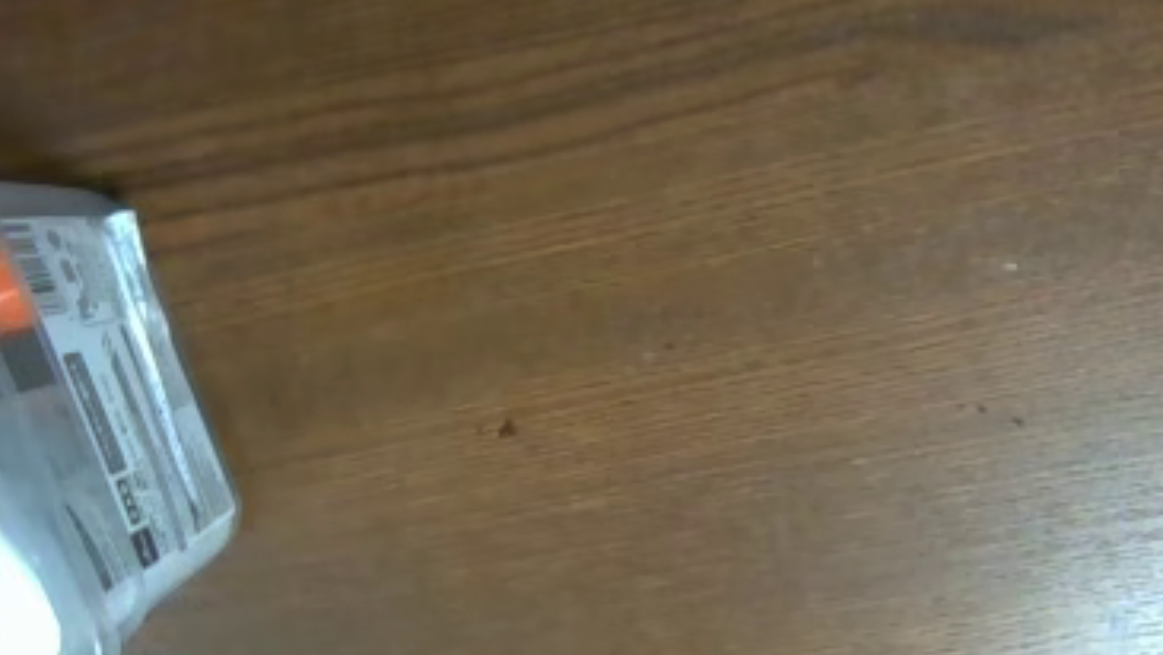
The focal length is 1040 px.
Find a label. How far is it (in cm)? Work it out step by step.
Pixel: (128, 389)
Edge pixels: (62, 216), (190, 542)
Size in pixels = √((190 − 62)² + (542 − 216)²) = 350 px
Actual size ≈ 9.0 cm
Depth = focal length × actual size ÷ size in pixels = 1040 × 9.0 ÷ 350 = 26.7 cm
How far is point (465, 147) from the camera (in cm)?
29.2
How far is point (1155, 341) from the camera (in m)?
0.30
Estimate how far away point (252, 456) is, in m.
0.32
